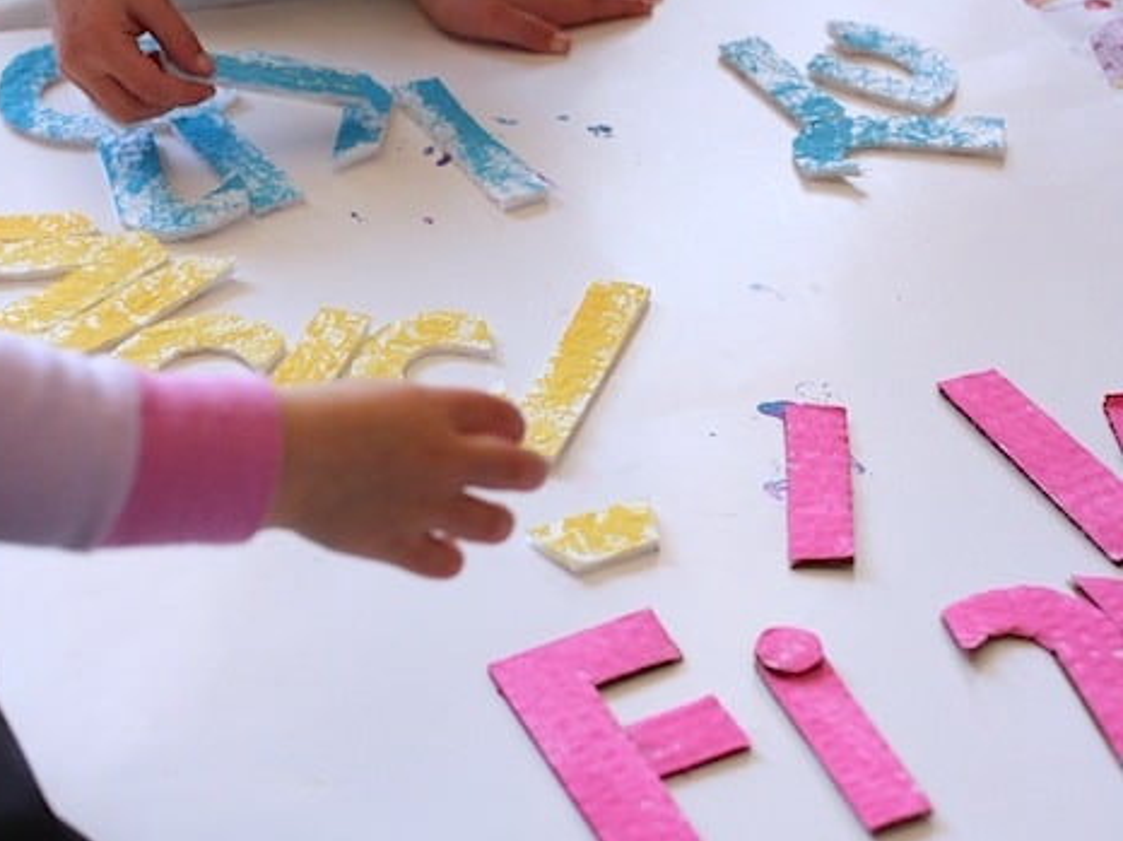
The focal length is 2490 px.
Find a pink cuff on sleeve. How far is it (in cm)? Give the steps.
Pixel: (201, 461)
Edges: (150, 543), (247, 377)
Size in pixels = √((247 - 150)² + (543 - 377)²) = 192 px
True size ≈ 6.5 cm
Depth = focal length × true size / size in pixels = 2490 × 6.5 / 192 = 84.3 cm
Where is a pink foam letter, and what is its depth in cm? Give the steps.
Pixel: (837, 728)
Edges: (767, 630), (904, 820)
Size in pixels = √((904 - 767)² + (820 - 630)²) = 234 px
True size ≈ 9.5 cm
Depth = focal length × true size / size in pixels = 2490 × 9.5 / 234 = 101.1 cm
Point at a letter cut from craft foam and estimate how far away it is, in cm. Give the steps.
Pixel: (847, 126)
Edges: (721, 59), (1001, 155)
Size in pixels = √((1001 - 721)² + (155 - 59)²) = 296 px
True size ≈ 16.2 cm
Depth = focal length × true size / size in pixels = 2490 × 16.2 / 296 = 136.3 cm
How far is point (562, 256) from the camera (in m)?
1.274
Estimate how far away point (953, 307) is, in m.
1.232
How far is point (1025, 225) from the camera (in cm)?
129.3
